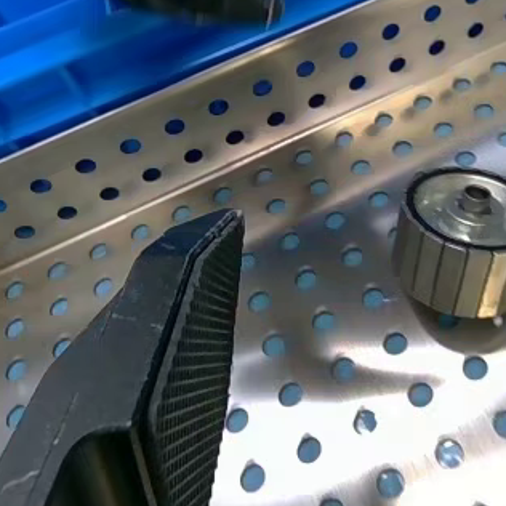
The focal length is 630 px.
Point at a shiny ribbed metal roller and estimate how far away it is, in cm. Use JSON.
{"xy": [469, 226], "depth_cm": 15.0}
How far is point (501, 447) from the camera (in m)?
0.145
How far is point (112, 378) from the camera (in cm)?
6.3
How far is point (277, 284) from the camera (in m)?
0.187
